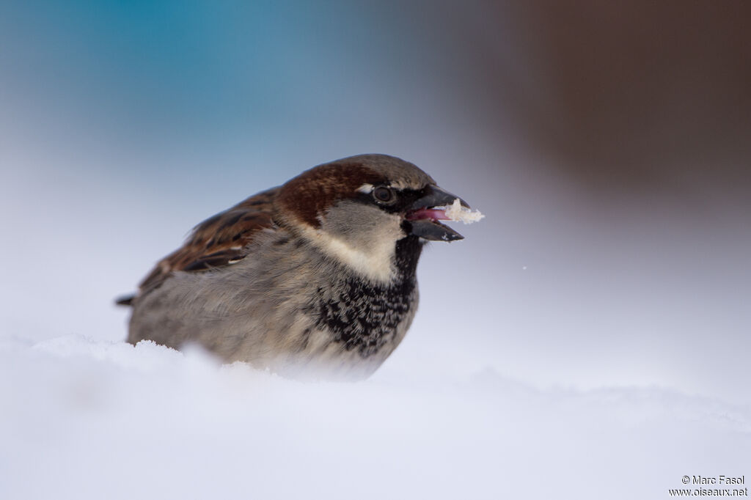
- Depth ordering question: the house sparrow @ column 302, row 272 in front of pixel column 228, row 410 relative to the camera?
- Nope.
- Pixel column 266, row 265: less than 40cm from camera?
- Yep.
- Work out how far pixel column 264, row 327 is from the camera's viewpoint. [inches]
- Roughly 8in.
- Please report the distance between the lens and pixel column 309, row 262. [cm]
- Roughly 22cm.
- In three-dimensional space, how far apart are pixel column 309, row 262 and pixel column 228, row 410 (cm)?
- Roughly 5cm.
